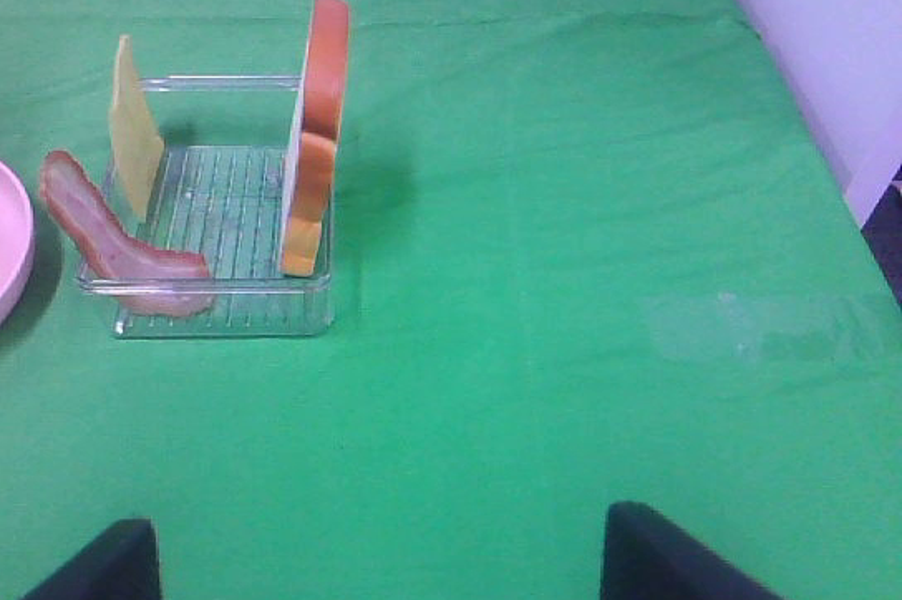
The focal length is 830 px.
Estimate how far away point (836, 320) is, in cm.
47.4
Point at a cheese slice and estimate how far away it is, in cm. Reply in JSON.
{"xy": [136, 143], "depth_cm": 51.8}
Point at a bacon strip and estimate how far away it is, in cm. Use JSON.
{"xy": [115, 254], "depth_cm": 44.7}
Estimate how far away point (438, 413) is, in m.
0.432
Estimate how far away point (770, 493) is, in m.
0.403
